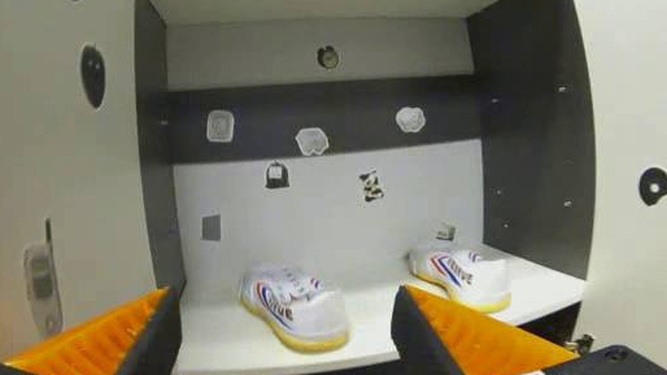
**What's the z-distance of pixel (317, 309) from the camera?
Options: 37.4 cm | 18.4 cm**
37.4 cm

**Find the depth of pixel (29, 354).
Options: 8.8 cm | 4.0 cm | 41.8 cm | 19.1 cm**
8.8 cm

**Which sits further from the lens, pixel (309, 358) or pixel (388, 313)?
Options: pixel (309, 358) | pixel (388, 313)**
pixel (388, 313)

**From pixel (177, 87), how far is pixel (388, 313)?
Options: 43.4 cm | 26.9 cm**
43.4 cm

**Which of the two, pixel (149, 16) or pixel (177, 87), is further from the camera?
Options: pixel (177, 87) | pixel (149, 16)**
pixel (177, 87)

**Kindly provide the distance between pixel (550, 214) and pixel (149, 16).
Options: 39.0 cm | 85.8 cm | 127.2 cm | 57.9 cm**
57.9 cm

